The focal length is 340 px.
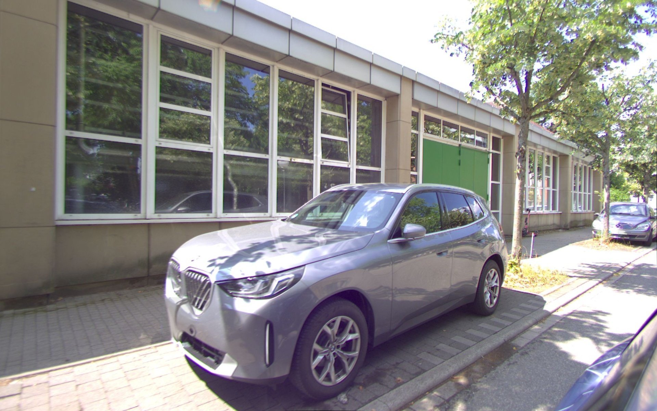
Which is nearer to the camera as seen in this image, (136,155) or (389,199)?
(389,199)

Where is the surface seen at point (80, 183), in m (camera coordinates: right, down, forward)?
(-3.57, -0.26, 4.99)

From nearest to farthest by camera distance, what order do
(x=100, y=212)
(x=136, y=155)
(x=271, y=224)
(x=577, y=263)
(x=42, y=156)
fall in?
(x=271, y=224) → (x=42, y=156) → (x=100, y=212) → (x=136, y=155) → (x=577, y=263)

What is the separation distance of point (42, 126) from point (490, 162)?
13.7 m

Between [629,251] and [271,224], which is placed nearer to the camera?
[271,224]

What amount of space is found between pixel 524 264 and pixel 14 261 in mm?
9281

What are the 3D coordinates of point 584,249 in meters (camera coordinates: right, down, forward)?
(8.43, 1.49, 10.99)

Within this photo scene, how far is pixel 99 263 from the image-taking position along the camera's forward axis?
496 cm

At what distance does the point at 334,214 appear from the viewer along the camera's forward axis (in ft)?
12.1

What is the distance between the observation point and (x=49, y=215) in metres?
4.32

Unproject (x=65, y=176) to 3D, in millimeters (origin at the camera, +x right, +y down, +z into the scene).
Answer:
(-3657, -340, 4814)

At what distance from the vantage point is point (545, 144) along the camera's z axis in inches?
631

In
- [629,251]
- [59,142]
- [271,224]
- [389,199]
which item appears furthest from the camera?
[629,251]

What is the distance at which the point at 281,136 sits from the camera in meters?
7.34

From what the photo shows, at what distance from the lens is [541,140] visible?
611 inches

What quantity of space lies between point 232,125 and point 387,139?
4261 millimetres

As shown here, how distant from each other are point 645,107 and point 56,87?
15312mm

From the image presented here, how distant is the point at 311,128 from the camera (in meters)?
7.73

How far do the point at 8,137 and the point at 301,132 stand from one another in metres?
4.91

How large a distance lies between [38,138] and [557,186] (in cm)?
2255

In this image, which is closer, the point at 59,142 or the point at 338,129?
the point at 59,142

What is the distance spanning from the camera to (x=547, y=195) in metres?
17.5

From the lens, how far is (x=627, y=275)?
716cm
